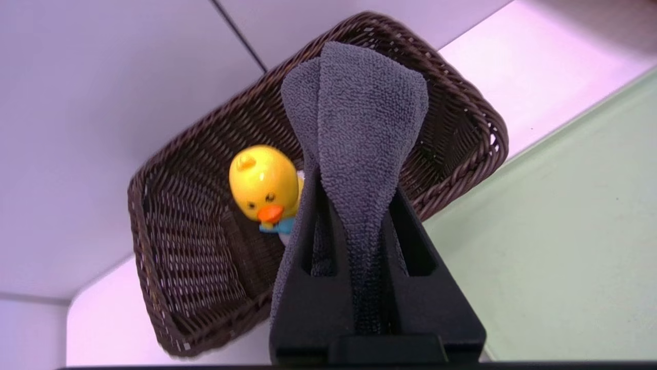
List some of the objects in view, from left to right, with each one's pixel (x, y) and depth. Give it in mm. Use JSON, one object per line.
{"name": "brown wicker basket", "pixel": [207, 272], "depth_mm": 324}
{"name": "yellow duck toy", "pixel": [265, 184], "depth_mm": 247}
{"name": "light green board", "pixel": [555, 253], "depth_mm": 262}

